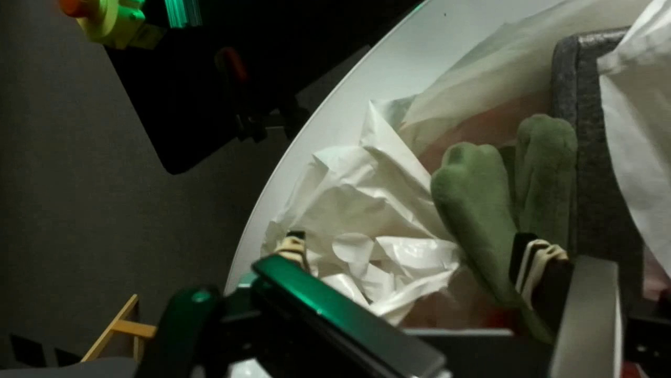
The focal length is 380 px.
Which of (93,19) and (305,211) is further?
(93,19)

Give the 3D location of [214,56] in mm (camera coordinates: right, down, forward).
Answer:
(-143, -155, 446)

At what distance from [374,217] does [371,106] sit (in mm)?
56

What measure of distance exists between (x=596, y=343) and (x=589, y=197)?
4.47 inches

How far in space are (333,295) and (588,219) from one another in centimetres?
14.1

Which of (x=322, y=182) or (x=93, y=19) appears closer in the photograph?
(x=322, y=182)

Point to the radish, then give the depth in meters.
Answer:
(472,199), 0.164 meters

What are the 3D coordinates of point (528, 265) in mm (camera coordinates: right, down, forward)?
(74, 29, 150)

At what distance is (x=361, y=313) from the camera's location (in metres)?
0.09

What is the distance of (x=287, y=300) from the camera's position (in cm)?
9.9

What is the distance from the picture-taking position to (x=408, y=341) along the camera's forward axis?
0.08m

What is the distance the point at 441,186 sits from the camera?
16.3cm

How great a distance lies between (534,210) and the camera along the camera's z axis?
0.581 feet

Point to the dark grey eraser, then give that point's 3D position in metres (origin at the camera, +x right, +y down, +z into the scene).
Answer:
[597,167], at (0.114, -0.010, 0.169)

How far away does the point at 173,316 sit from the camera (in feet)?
0.30

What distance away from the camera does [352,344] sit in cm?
8.0

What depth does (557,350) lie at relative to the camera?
0.256 ft

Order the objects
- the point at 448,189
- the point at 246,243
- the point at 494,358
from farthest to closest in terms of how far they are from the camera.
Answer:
the point at 246,243
the point at 448,189
the point at 494,358

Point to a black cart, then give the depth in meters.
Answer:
(173, 131), 0.514 meters
